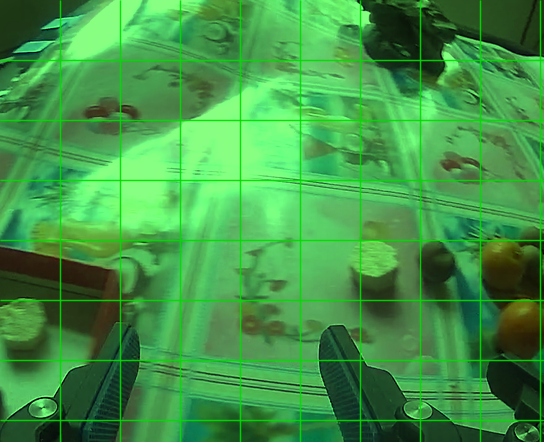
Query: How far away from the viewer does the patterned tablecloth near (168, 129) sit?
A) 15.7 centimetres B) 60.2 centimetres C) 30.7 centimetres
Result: C
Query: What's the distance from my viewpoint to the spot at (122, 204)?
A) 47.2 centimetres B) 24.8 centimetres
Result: B
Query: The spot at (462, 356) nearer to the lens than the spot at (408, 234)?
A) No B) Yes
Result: B
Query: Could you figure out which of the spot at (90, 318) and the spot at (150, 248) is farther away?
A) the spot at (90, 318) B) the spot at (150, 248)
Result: B
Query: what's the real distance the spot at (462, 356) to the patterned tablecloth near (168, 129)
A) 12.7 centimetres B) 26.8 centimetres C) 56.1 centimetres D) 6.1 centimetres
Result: B
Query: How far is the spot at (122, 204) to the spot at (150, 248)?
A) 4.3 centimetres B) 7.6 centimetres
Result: A
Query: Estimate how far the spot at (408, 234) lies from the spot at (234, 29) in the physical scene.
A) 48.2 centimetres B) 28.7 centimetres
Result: B
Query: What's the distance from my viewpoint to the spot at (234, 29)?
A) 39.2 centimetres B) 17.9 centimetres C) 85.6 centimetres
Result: A
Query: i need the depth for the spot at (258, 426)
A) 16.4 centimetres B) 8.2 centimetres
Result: A
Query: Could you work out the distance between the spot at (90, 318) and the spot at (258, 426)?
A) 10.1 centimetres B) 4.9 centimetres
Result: A
